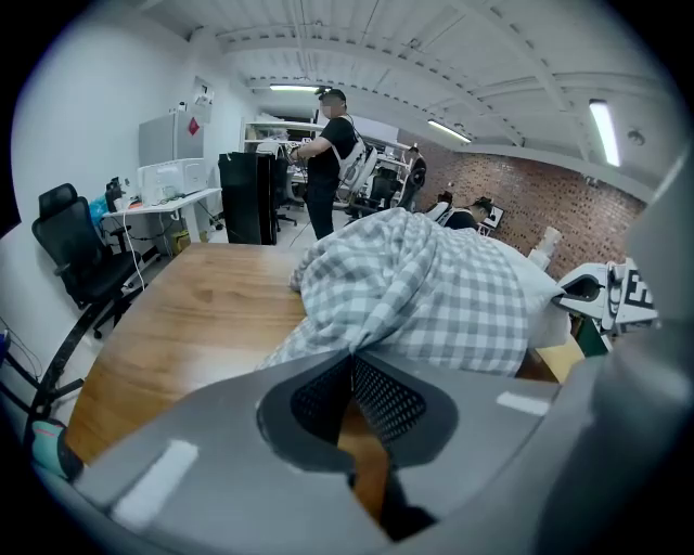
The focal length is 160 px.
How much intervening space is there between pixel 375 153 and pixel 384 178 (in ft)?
4.834

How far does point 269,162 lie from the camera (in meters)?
1.298

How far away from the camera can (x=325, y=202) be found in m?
1.253

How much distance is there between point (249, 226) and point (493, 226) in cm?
400.1

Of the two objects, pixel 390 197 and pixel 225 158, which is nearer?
pixel 225 158

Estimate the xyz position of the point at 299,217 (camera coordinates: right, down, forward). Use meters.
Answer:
(-0.891, -0.916, 2.675)

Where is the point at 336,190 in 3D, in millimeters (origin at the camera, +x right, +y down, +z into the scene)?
(-125, -651, 1252)

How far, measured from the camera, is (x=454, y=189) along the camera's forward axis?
12.277ft

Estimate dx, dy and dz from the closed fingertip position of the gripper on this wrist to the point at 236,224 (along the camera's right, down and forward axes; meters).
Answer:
(-1.029, -0.462, 1.157)

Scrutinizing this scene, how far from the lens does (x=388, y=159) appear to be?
10.024ft

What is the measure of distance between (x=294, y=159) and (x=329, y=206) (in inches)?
19.14

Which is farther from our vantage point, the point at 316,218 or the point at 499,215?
the point at 499,215

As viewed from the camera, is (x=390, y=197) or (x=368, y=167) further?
(x=390, y=197)

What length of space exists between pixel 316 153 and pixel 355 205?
0.480m

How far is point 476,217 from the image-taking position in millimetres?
1387

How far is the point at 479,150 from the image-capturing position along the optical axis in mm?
2938

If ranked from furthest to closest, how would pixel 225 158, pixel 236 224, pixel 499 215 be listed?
pixel 499 215
pixel 236 224
pixel 225 158

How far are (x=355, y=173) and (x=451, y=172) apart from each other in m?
4.347

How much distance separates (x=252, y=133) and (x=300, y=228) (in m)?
2.435

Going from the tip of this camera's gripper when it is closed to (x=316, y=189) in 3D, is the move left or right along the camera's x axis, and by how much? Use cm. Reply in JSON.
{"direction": "left", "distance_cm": 28.9}

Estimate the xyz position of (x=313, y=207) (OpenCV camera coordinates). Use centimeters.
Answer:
(-31.0, -51.4, 127.3)

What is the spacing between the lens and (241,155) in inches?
38.32

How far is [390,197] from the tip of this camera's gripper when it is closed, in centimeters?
288.3

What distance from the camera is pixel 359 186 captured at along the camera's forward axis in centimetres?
121.9

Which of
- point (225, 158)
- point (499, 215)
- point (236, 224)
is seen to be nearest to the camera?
point (225, 158)

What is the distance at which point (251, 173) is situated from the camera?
3.522 feet
